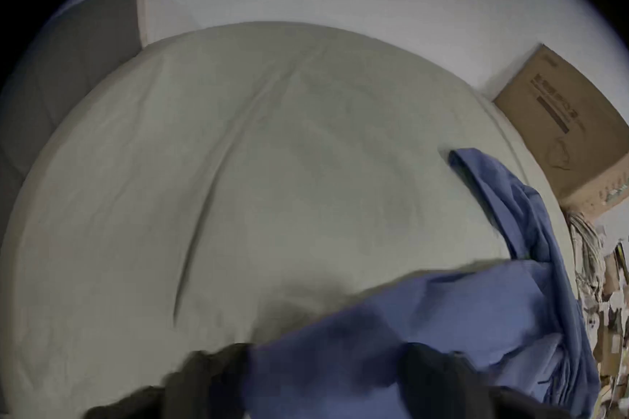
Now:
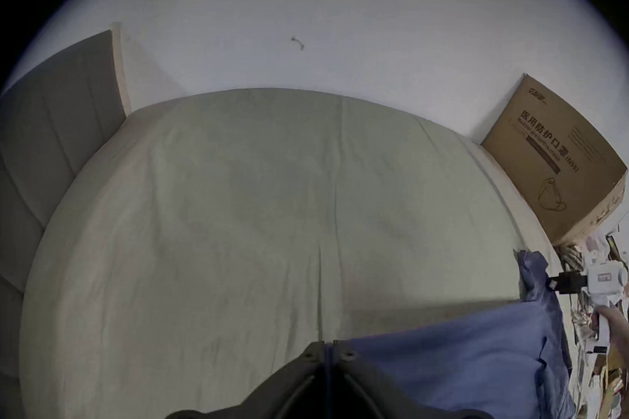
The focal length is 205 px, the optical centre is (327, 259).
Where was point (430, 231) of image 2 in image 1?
[400, 99]
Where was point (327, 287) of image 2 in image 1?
[269, 98]
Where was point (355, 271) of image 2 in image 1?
[302, 94]
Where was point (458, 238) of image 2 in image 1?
[435, 115]
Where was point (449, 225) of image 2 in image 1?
[426, 105]
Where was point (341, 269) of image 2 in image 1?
[289, 91]
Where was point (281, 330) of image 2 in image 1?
[211, 118]
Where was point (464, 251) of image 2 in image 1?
[440, 125]
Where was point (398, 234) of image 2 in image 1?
[360, 88]
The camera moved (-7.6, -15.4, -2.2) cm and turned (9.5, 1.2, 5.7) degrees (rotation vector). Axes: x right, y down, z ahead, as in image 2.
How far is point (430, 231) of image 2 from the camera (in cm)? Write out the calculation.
Same point in image 1: (400, 99)
Lens distortion: too large to triangulate
Estimated depth ~ 27.8 cm
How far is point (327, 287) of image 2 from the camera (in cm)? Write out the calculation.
Same point in image 1: (269, 98)
Lens distortion: too large to triangulate
Estimated depth ~ 20.3 cm
